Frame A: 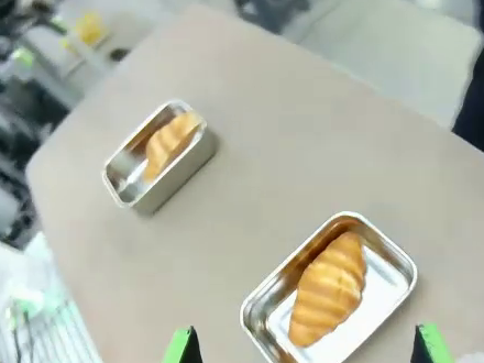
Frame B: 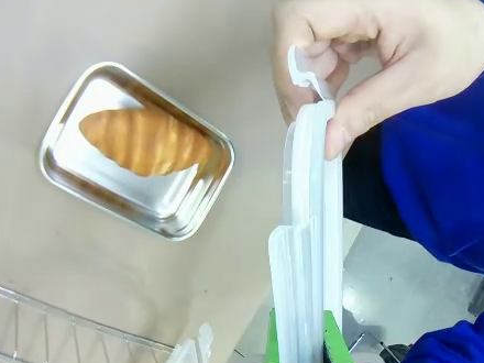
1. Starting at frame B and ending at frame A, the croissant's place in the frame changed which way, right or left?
right
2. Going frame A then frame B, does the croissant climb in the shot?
yes
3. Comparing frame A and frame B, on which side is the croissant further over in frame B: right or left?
left
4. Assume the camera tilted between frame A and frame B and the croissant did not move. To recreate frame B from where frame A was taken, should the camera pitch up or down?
down
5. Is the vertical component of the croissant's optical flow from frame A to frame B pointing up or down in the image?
up
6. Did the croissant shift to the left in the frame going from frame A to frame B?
yes
